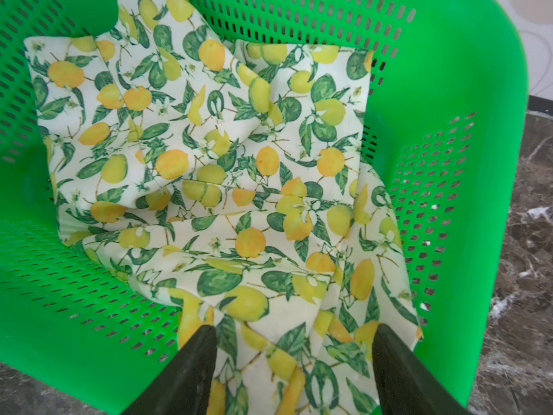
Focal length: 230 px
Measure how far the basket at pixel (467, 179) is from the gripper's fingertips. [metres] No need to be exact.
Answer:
0.12 m.
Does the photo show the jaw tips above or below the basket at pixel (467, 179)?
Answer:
Below.
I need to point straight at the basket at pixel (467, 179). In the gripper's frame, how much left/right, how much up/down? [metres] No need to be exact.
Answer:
Right by 0.09 m and up by 0.04 m.
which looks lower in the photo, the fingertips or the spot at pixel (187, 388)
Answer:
The spot at pixel (187, 388).
